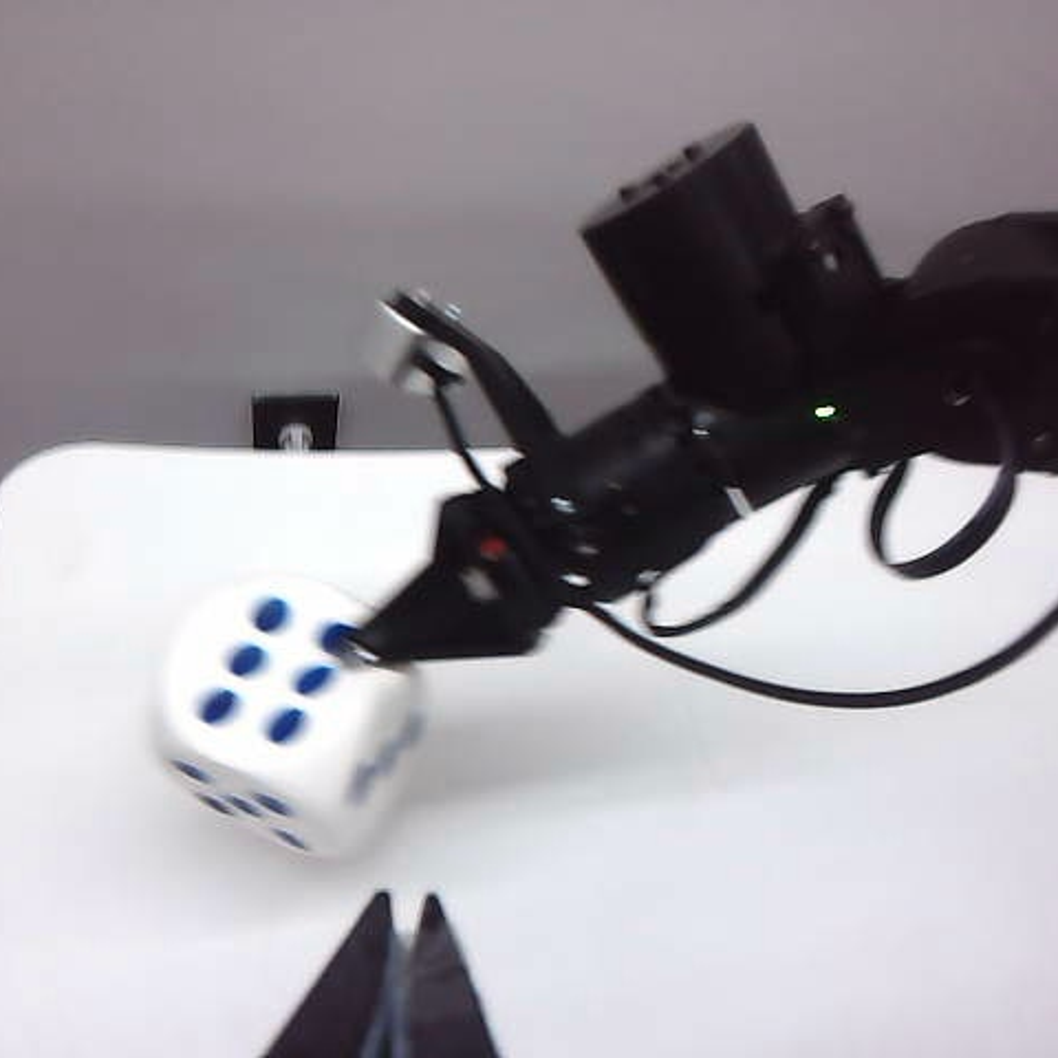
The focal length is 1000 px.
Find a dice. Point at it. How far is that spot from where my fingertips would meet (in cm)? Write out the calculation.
Where the fingertips would meet: at (401, 932), depth ≈ 9.5 cm
Dice: at (292, 737), depth ≈ 34.0 cm
Ahead = object depth − fingertip depth = 34.0 − 9.5 = 24.5 cm
Right of the fingertips ≈ -6.1 cm
Down from the fingertips ≈ 3.2 cm
Straight-line distance = √(ahead² + right² + down²) = √(24.5² + (-6.1)² + 3.2²) = 25.4 cm
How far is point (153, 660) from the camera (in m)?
0.493
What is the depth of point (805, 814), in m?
0.503
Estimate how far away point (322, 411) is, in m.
1.047
